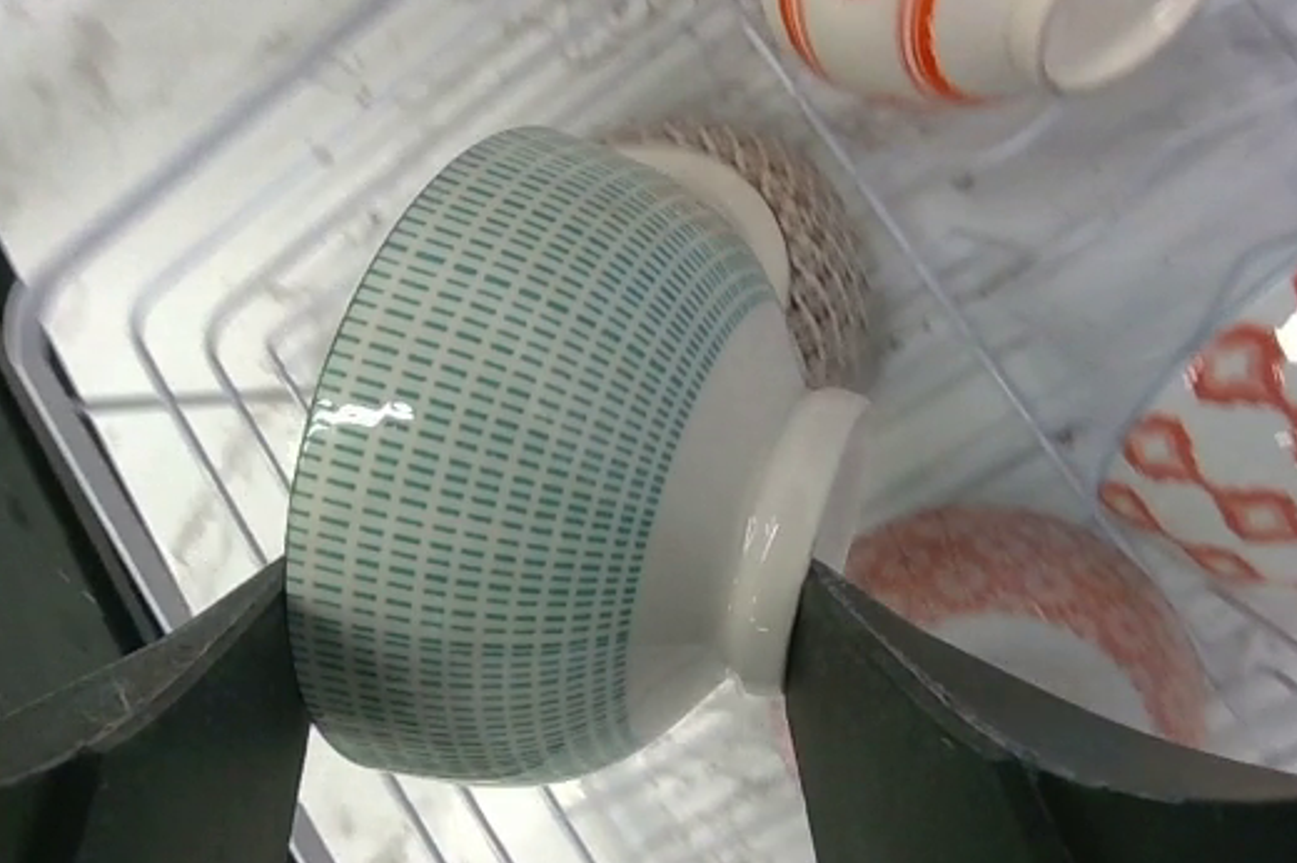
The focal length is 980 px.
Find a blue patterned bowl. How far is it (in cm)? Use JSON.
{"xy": [574, 470], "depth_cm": 12.0}
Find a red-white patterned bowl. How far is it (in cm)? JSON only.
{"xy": [1033, 594], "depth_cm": 24.0}
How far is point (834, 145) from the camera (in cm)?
31.3
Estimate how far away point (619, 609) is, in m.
0.125
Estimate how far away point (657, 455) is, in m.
0.124
